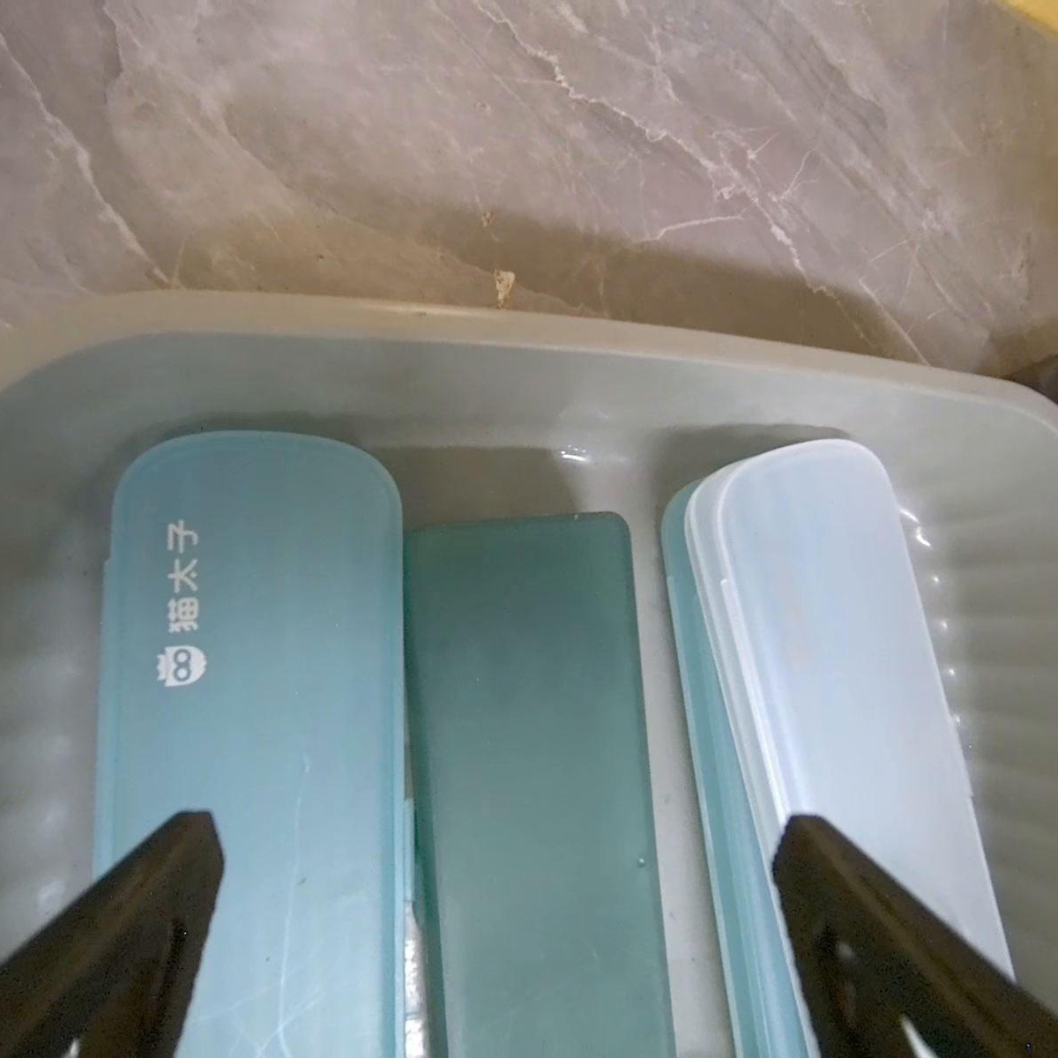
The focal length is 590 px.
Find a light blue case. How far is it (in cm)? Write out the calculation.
Position in the image: (249, 681)
Edges: (99, 745), (404, 745)
Apparent size = 404 - 99 = 305 px
Physical size ≈ 7.5 cm
Depth = focal length · physical size / apparent size = 590 · 7.5 / 305 = 14.5 cm
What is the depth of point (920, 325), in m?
0.270
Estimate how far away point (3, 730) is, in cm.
14.6
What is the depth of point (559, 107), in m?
0.224
